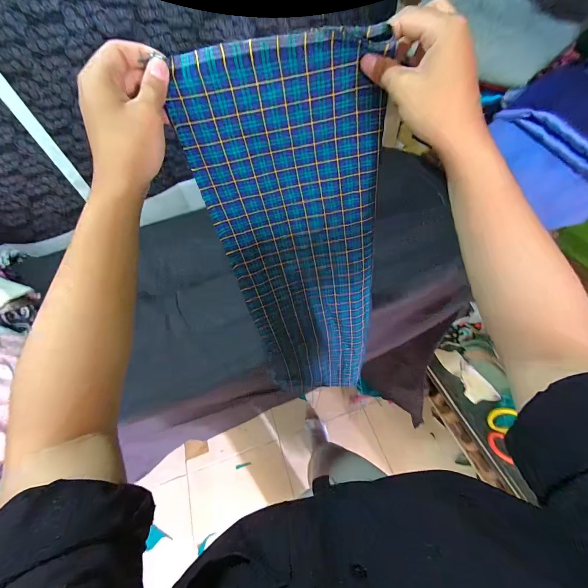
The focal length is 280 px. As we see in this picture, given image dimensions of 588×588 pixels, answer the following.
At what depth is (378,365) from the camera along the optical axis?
100.5cm

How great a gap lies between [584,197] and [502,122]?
153 millimetres

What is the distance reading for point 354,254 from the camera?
0.384m

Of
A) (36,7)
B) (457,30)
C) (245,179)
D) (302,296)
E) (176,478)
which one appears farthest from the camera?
(176,478)

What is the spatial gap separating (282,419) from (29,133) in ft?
4.010

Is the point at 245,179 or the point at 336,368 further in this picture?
the point at 336,368

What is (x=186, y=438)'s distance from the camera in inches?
39.23

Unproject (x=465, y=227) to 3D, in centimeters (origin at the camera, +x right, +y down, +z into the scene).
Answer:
(15.3, -5.9, 25.1)

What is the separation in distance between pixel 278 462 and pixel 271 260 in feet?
3.618

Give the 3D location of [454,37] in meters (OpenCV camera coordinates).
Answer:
(0.117, -0.186, 0.203)

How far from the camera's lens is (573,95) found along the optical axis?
1.306ft

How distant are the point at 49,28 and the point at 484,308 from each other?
2.881ft

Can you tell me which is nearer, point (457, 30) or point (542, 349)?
point (457, 30)

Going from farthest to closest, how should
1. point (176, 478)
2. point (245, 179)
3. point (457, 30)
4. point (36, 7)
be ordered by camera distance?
point (176, 478)
point (36, 7)
point (245, 179)
point (457, 30)

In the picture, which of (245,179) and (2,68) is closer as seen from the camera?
(245,179)

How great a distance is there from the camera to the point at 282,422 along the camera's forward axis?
4.012 ft

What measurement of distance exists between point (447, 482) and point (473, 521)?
31 mm

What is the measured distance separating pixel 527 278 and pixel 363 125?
20.8 cm

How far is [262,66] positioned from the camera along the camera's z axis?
0.242 meters

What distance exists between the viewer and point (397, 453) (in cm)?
115.6

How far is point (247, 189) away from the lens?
1.012 ft

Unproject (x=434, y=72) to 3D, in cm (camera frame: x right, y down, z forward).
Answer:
(10.5, -16.6, 20.9)

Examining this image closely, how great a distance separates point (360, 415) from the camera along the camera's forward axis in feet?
4.172
